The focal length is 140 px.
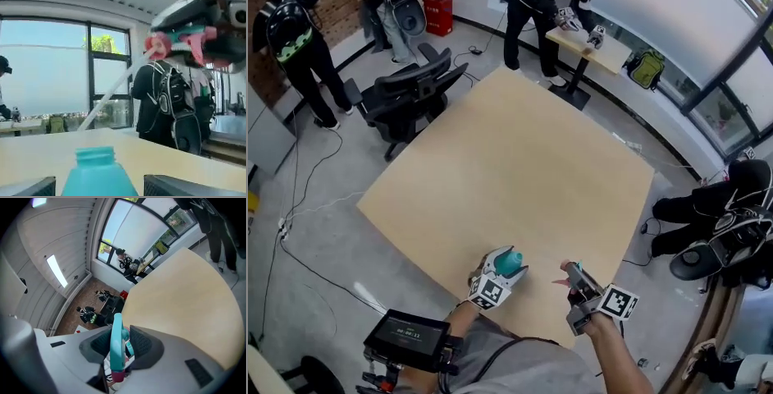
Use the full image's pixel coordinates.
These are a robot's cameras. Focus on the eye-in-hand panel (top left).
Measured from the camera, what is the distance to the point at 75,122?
95.13 inches

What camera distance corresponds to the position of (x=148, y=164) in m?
0.383

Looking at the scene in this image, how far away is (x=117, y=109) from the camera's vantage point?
114.14 inches

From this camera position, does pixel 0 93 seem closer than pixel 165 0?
Yes

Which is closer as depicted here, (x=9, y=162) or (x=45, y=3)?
(x=9, y=162)

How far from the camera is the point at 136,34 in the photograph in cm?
289.6

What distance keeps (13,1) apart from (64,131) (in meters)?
2.343

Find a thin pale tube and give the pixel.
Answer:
(103, 101)

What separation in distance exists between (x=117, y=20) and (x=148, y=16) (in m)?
0.774

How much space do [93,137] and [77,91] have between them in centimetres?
192.8

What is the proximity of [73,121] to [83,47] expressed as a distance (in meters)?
1.449

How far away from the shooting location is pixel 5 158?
35.2 centimetres

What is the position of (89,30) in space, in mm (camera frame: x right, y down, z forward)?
(-632, -1364, 2602)

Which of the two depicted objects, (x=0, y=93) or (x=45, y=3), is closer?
(x=0, y=93)

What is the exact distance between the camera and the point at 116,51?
2.940 metres

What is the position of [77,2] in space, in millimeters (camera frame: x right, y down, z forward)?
(-723, -1687, 2091)

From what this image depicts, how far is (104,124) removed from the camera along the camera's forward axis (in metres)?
2.710

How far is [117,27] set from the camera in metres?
2.955
